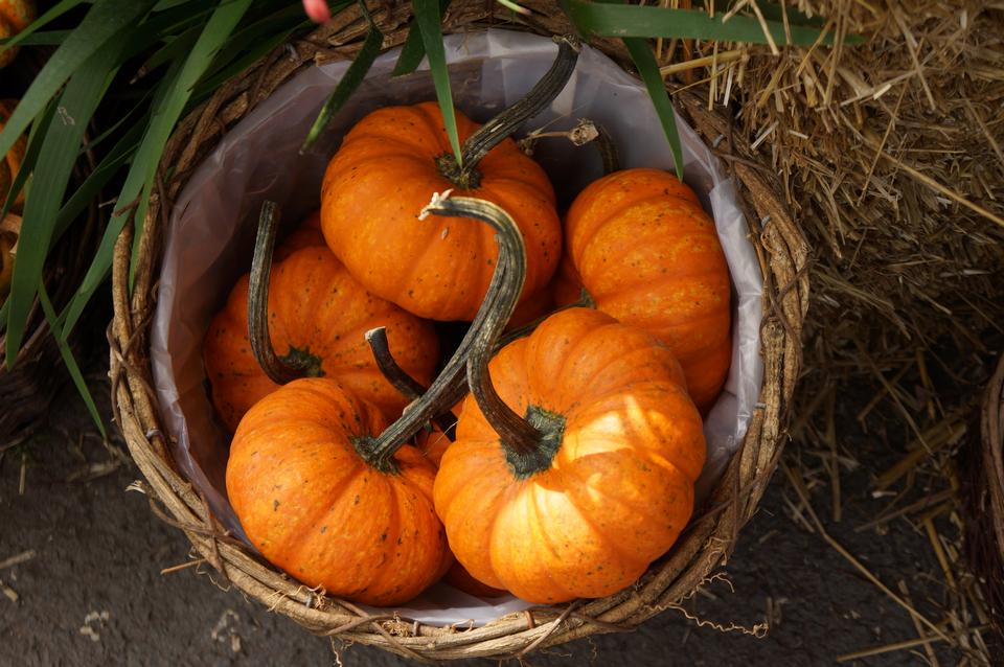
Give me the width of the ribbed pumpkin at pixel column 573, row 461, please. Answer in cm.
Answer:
10.3 cm
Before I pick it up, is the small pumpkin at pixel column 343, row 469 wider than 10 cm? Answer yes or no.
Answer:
no
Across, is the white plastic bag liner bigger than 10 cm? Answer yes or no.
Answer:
yes
